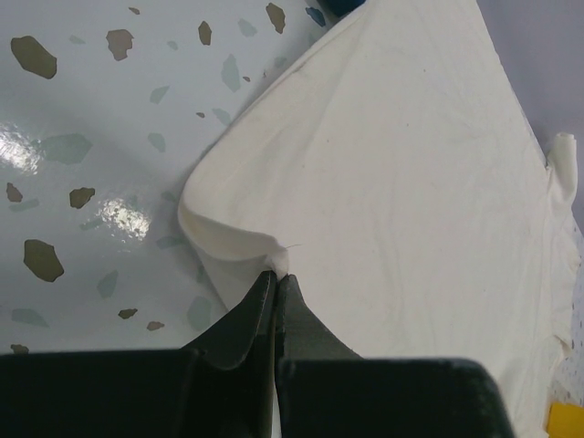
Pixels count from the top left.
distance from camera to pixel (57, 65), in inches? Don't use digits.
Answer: Six inches
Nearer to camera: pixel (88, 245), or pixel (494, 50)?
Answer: Pixel (88, 245)
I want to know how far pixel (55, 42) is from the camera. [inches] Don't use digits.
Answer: Six inches
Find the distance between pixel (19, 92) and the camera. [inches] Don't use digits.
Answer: Six inches
